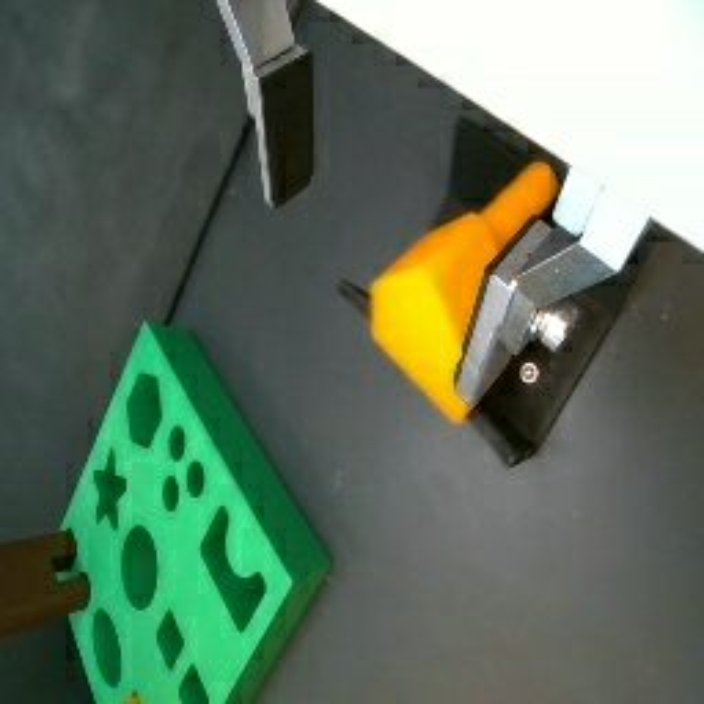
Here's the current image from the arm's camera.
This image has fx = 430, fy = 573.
Query: Between the spot at pixel (x=378, y=136) and the spot at pixel (x=479, y=361), which is further from where the shot was taken?
Result: The spot at pixel (x=378, y=136) is the farther one.
Query: How much more distant from the viewpoint is the spot at pixel (x=251, y=413) than the spot at pixel (x=279, y=177)?
Result: About 8.7 inches further away.
Query: Tell me the distance from the viewpoint to the spot at pixel (x=298, y=323).
Result: Roughly 14.2 inches from the viewpoint.
